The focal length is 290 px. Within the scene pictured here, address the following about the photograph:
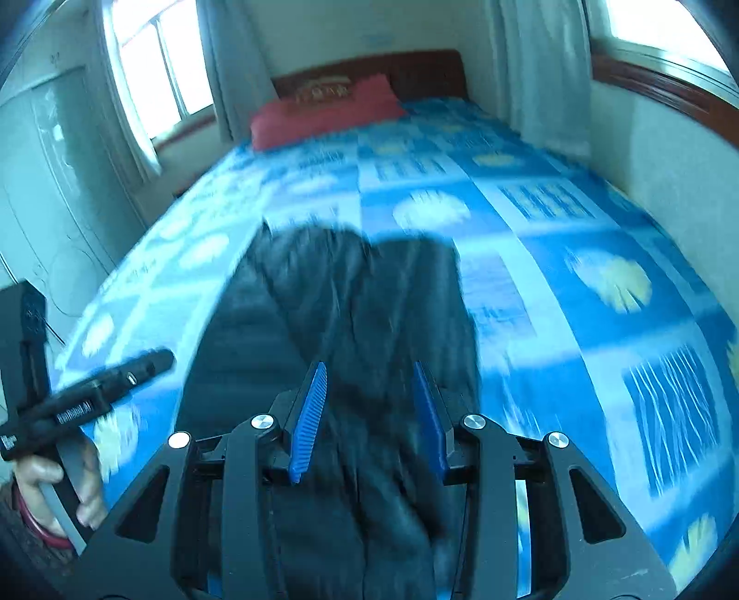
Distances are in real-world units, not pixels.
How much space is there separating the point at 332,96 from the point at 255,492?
61.97 inches

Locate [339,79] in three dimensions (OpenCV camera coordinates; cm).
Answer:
(-17.2, -123.5, 124.0)

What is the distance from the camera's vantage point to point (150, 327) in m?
0.41

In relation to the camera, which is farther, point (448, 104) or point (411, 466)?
point (448, 104)

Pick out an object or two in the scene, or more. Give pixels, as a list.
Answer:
- pale wardrobe [45, 185]

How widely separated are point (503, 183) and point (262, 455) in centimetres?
64.6

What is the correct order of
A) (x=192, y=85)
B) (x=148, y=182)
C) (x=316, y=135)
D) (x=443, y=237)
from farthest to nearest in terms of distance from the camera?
(x=148, y=182) > (x=192, y=85) > (x=316, y=135) > (x=443, y=237)

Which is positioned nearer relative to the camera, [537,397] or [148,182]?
[537,397]

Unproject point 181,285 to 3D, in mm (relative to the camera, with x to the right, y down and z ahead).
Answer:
(-389, -29, 494)

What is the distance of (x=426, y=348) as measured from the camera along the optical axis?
11.13 inches

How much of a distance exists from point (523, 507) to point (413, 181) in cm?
62.3

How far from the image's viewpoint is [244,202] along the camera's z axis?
74.1 cm

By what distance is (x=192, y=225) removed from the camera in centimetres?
72.8

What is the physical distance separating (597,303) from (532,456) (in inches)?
13.06

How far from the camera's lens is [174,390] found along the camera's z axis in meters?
0.32

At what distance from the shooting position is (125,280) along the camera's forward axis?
1.918 feet

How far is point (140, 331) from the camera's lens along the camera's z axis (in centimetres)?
41.2

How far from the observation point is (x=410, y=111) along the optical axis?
1.26 m
